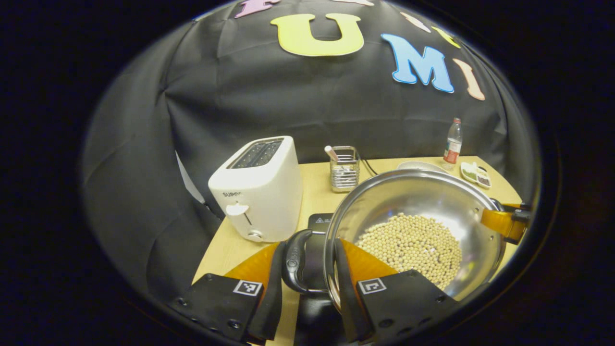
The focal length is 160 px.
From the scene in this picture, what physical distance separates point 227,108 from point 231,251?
500 mm

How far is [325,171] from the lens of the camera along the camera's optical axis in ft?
1.70

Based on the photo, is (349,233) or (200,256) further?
(200,256)

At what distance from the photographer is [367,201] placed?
0.21m

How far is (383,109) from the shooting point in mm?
446

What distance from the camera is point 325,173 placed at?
50.7 centimetres

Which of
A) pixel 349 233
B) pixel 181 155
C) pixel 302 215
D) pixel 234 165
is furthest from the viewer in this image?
pixel 181 155

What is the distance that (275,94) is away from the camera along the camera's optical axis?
42.9 centimetres

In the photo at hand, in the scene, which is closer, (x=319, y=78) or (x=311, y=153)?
(x=319, y=78)

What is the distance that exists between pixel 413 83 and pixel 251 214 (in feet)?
2.26

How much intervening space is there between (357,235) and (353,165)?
238mm

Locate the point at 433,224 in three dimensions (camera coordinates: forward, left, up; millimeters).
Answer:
(185, -218, -95)

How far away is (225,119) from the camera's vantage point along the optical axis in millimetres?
462

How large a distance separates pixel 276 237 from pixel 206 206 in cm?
61.0

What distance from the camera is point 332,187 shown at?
41.5cm

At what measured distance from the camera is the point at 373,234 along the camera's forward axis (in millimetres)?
197

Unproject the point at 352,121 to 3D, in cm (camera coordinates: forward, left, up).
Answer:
(48.0, -15.4, 21.0)
